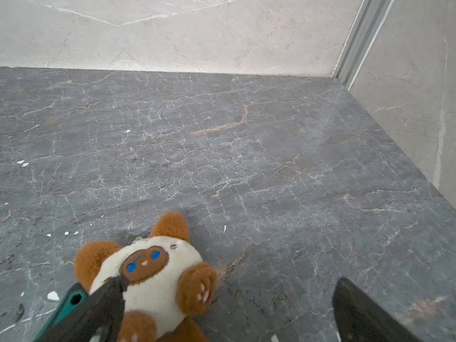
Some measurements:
**Question:** How much should the claw move across and up or down to aim at the brown-and-cream plush toy?
Options: right by 1.6 inches, then up by 1.3 inches | right by 1.6 inches, then down by 1.3 inches | left by 1.6 inches, then up by 1.3 inches | left by 1.6 inches, then down by 1.3 inches
**Answer:** left by 1.6 inches, then down by 1.3 inches

**Question:** What advance is still needed to bring the fingertips level with the brown-and-cream plush toy? Measure in inches.
**Answer:** 0.7 inches.

